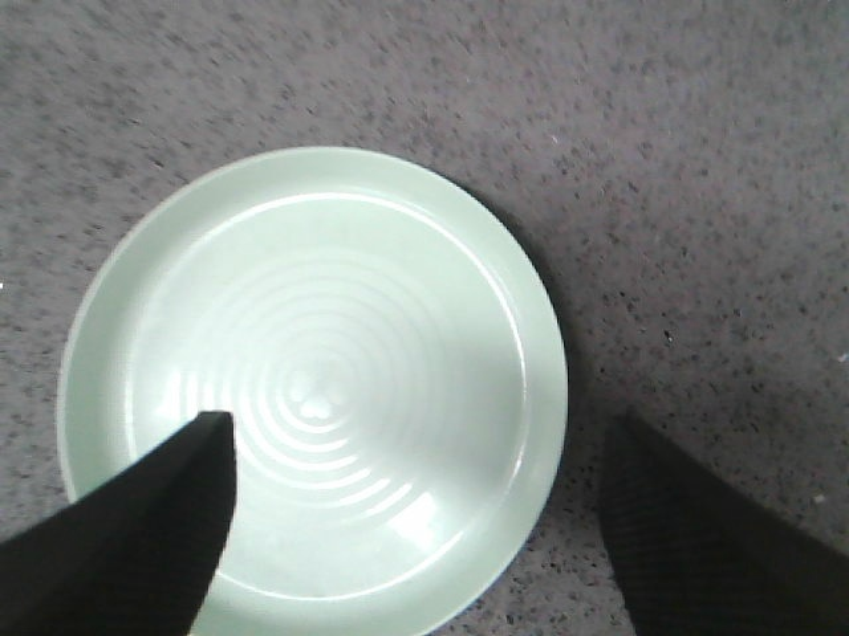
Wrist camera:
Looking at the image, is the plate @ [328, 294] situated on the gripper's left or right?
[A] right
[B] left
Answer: [B] left
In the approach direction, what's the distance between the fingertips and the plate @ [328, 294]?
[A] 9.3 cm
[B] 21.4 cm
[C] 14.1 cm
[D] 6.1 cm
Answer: [C] 14.1 cm
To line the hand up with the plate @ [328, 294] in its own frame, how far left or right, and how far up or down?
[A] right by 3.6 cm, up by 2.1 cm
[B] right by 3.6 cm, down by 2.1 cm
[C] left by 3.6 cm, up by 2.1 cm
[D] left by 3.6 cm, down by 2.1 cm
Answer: [D] left by 3.6 cm, down by 2.1 cm
